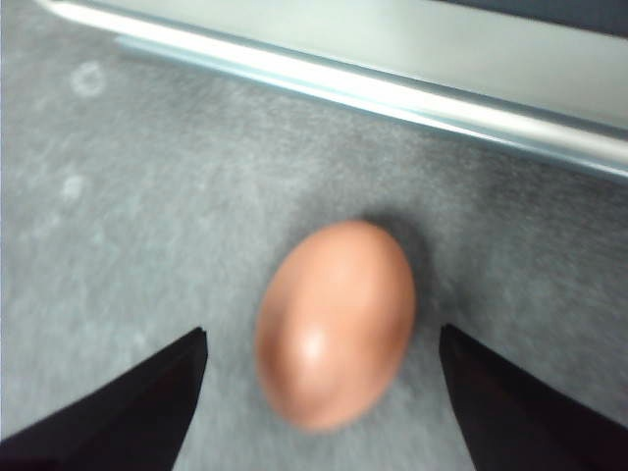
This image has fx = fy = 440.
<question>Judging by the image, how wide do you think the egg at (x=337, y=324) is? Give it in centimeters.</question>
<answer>4.3cm</answer>
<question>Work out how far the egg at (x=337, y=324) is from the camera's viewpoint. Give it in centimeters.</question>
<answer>11.8cm</answer>
